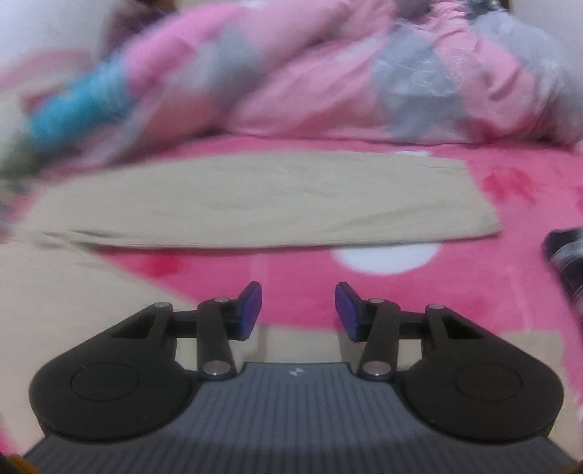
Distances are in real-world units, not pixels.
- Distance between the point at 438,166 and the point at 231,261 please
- 0.308 m
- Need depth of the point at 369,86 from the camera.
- 0.421 m
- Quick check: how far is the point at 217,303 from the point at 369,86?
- 0.452 m
